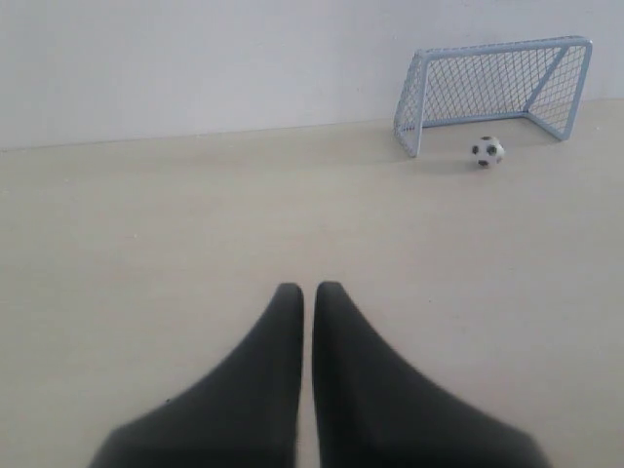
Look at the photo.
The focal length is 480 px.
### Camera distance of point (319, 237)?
0.469 meters

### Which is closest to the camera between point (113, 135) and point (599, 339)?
point (599, 339)

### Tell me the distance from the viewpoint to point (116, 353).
0.367 meters

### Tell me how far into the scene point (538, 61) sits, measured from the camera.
0.647 meters

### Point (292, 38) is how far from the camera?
0.638 meters

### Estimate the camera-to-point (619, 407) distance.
0.293 meters

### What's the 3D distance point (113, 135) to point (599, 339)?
0.632 meters

